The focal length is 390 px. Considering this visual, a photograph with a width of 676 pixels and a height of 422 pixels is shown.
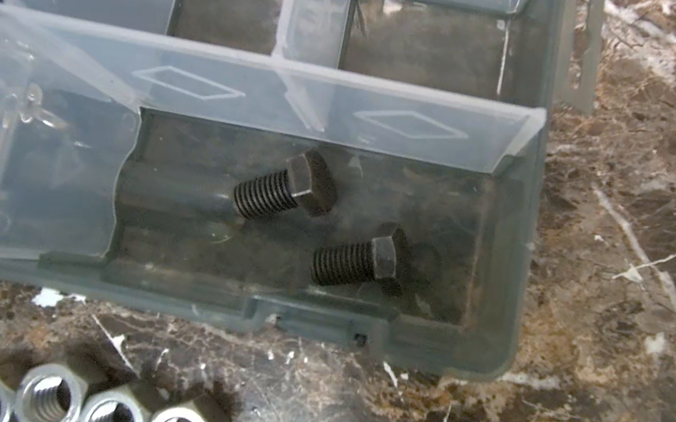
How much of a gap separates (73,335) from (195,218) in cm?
6.3

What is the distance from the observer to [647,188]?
13.7cm

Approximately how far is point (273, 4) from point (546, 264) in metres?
0.15

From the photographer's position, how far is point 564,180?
0.473 ft

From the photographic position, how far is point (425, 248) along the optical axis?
150mm

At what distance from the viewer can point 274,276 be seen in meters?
0.16

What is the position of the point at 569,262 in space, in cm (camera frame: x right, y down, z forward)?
(9.1, 1.9, 13.9)

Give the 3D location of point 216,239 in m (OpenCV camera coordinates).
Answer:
(-0.046, 0.011, 0.166)

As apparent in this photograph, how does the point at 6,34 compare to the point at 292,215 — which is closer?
the point at 6,34

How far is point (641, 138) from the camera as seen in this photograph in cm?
14.1

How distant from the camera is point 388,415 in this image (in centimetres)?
14.3

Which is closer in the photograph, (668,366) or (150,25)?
(668,366)

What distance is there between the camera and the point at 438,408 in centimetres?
14.0

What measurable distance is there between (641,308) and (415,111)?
115 millimetres

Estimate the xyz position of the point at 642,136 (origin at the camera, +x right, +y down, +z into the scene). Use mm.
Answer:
(124, -29, 141)

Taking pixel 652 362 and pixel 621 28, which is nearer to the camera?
pixel 652 362

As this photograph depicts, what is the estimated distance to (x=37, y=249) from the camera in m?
0.14

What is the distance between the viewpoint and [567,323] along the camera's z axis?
135mm

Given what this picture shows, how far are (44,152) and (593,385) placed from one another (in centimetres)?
19.9

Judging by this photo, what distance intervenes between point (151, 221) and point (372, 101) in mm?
107
